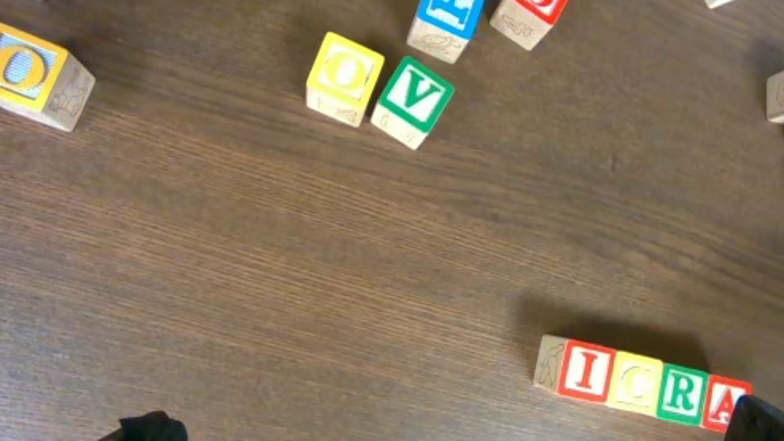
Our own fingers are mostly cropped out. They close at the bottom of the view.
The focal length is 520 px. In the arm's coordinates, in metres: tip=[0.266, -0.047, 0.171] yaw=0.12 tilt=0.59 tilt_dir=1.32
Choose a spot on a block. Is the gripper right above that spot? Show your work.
Block: pixel (23, 72)
Where the gripper would land: (353, 350)
Gap right in the picture ~ -0.144 m
Gap up in the picture ~ 0.120 m
Picture right, in the arm's axes = (cos(yaw), sin(yaw)) = (cos(0.12), sin(0.12)) = (0.993, 0.120)
Picture up, in the arm's axes = (-sin(yaw), cos(yaw)) = (-0.120, 0.993)
Move = gap right * picture right + gap up * picture up = -0.144 * (0.993, 0.120) + 0.120 * (-0.120, 0.993) = (-0.157, 0.102) m
New position = tip + move = (0.266, -0.047) + (-0.157, 0.102) = (0.109, 0.055) m
Distance to move = sqrt((-0.157)**2 + 0.102**2) = 0.187 m
Lined up (within 0.02 m)? 0.187 >= 0.02, so no
